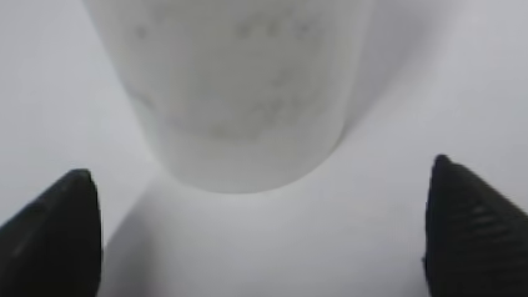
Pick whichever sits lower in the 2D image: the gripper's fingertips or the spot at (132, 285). The spot at (132, 285)
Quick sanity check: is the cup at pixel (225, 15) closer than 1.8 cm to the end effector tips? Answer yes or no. No
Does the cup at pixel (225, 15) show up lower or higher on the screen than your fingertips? Higher
